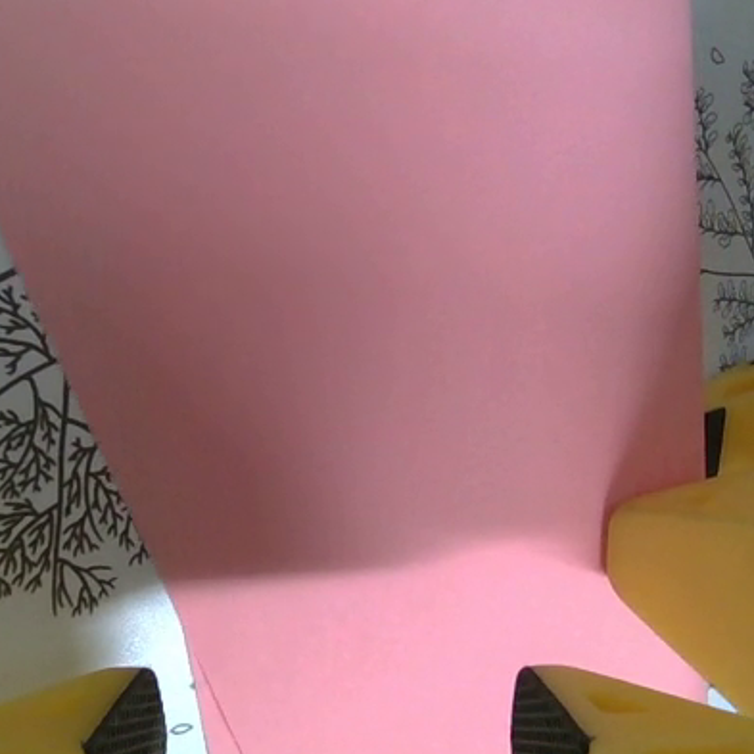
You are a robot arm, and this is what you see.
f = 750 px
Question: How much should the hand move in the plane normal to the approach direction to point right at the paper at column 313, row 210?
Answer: 0.3cm to the left / 5.5cm up

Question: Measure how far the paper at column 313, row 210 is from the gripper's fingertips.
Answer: around 6.3cm

